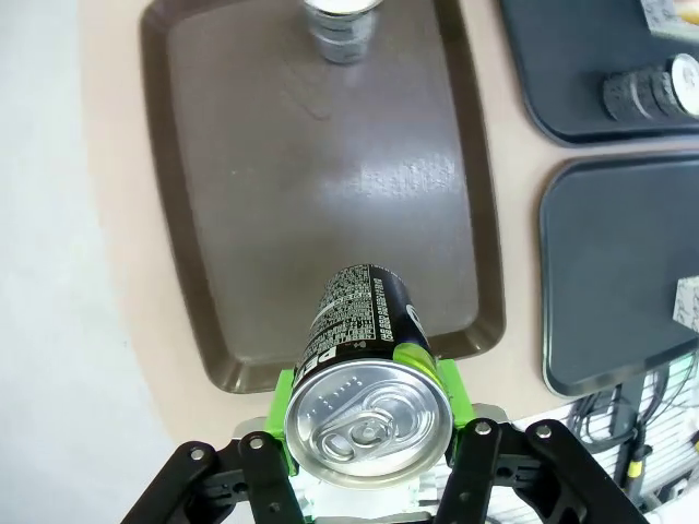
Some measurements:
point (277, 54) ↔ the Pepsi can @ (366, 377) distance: 12.0 in
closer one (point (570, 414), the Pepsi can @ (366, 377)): the Pepsi can @ (366, 377)
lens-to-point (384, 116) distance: 12.8 in
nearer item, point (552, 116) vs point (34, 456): point (552, 116)
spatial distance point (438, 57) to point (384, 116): 3.0 in
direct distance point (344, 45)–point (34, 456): 28.9 in
